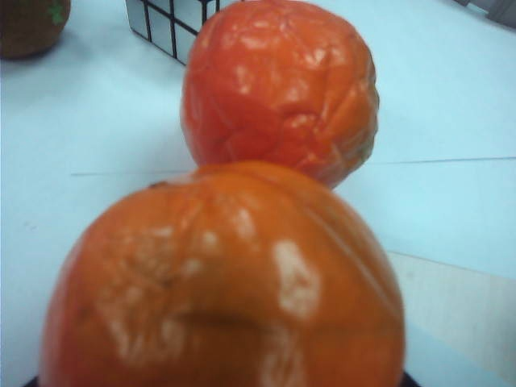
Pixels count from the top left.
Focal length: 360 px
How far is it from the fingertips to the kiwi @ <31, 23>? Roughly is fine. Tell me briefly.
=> Close to 7 inches.
